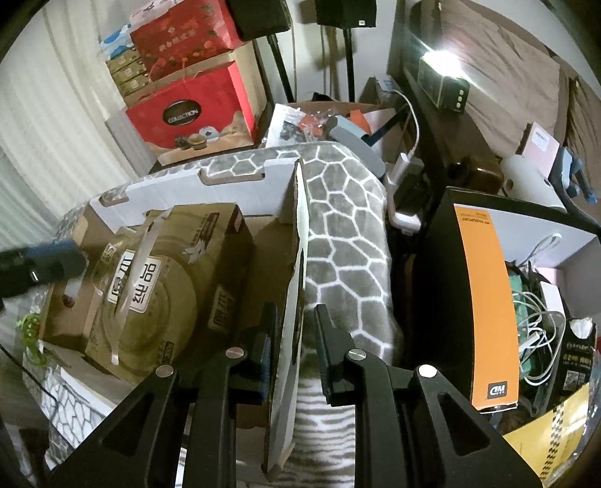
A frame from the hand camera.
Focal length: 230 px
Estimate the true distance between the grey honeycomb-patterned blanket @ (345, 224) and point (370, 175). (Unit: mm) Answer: 80 millimetres.
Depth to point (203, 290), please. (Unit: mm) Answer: 111 millimetres.
